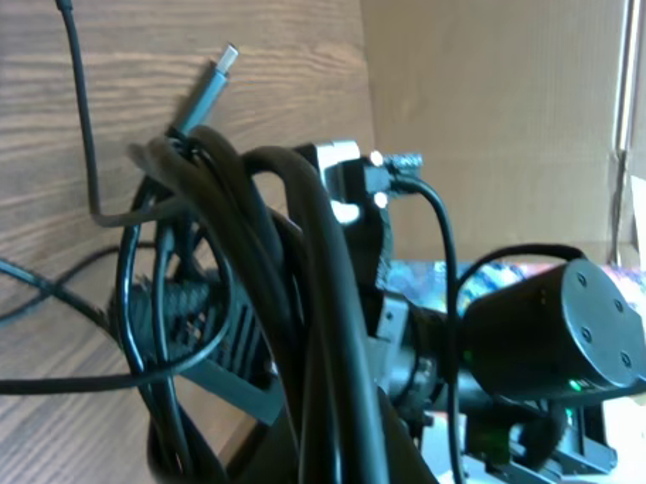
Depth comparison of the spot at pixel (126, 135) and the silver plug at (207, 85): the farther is the silver plug at (207, 85).
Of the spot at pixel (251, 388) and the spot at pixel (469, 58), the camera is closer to the spot at pixel (251, 388).
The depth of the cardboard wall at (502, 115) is eighty centimetres.
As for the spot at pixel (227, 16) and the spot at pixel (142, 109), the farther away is the spot at pixel (227, 16).
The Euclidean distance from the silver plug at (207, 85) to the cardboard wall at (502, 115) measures fifty-eight centimetres.
